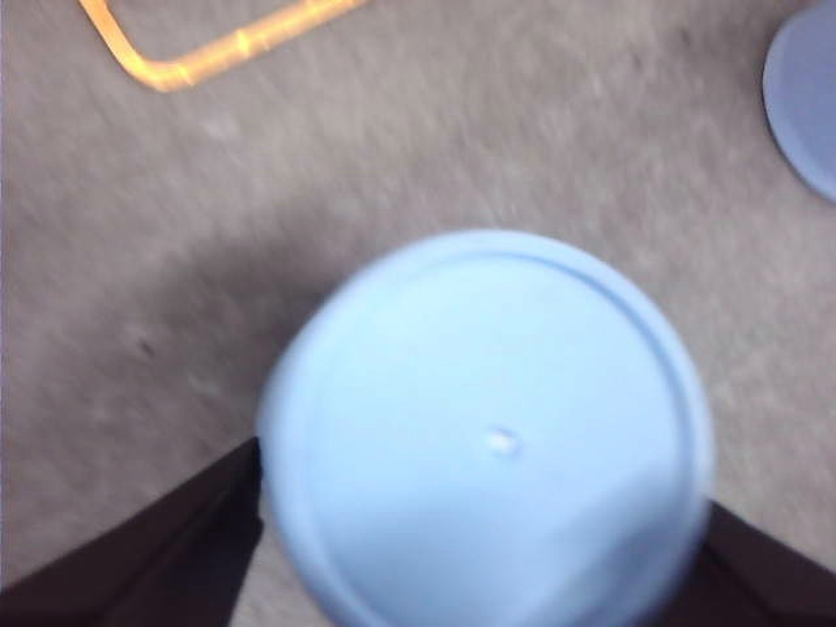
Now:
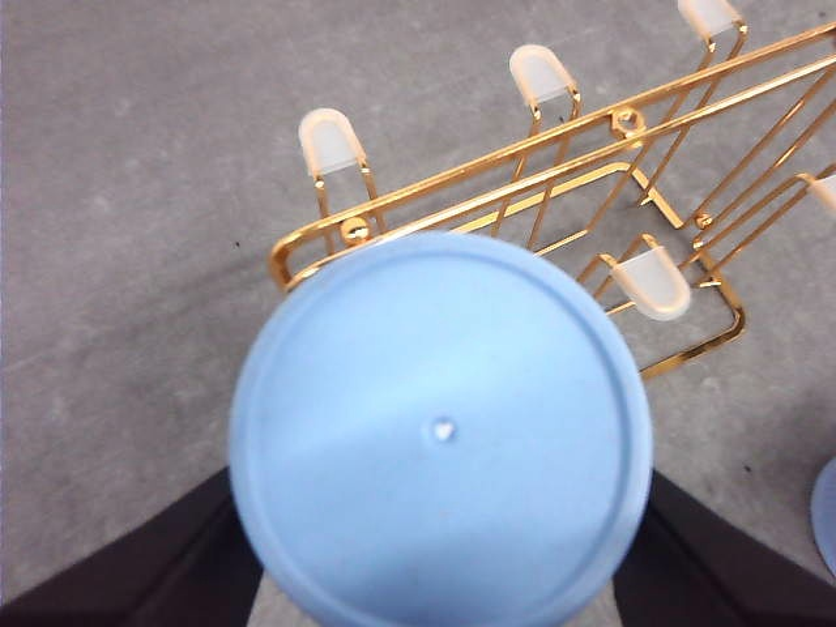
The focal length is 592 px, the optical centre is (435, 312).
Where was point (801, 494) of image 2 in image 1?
[751, 70]
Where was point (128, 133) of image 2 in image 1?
out of view
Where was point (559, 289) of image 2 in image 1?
moved
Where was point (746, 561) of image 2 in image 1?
on the gripper
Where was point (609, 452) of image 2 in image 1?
moved
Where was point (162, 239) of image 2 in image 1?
out of view
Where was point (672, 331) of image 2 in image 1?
out of view
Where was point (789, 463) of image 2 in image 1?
[736, 32]
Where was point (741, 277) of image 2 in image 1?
out of view
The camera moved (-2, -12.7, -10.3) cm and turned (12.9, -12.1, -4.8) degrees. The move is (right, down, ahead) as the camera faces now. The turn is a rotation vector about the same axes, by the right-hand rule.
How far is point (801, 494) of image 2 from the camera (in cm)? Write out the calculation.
Match in image 1: (751, 70)
Lens distortion: small
With the camera's turn undone = (751, 70) rotated by (-12.9, 12.1, 4.8) degrees = (923, 225)
Shift in y = 225 - 494 = -269 px
Pixels from centre = 225 - 312 = -87 px
Depth = (focal length · move down - pixels from centre · move ahead) / shift = (592 · (-12.7) - (-87) · (-10.3)) / (-269) = (-7518.4 - 896.1) / (-269) = -8414.5 / (-269) = 31.3 cm
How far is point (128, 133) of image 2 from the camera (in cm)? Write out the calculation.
Match in image 1: out of view, so can't triangulate
Depth ≈ 38.7 cm
